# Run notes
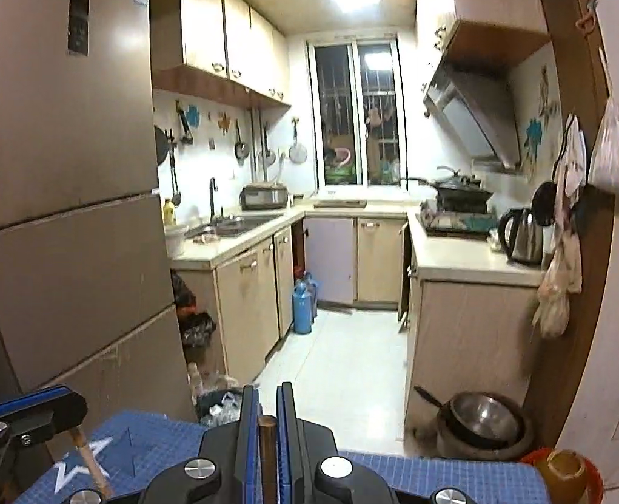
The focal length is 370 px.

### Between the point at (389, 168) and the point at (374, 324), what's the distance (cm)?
138

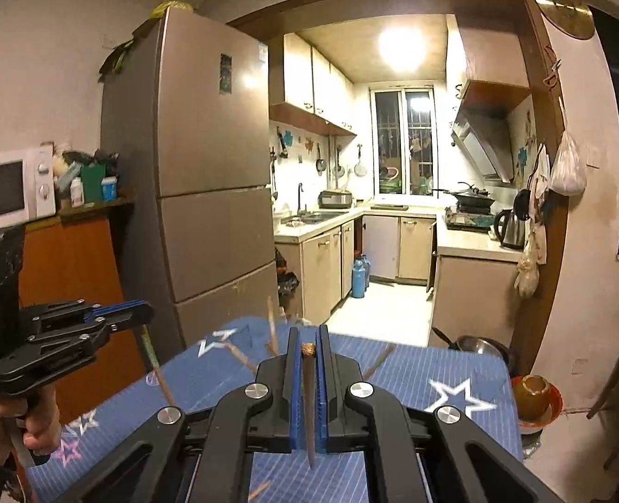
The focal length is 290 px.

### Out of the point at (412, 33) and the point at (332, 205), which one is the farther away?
point at (332, 205)

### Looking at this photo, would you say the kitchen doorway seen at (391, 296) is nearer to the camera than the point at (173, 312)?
no

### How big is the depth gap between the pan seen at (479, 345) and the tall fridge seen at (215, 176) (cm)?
32

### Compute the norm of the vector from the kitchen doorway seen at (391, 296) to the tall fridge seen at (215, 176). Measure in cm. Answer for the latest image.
222

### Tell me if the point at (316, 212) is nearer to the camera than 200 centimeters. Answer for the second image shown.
no

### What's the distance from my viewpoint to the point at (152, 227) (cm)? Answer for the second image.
83

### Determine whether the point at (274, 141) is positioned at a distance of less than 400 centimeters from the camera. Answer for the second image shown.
yes

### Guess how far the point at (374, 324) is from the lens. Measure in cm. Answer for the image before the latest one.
269

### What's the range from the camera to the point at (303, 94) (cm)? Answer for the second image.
190

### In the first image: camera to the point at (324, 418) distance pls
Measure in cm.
165

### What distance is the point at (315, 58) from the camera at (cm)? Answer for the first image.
301

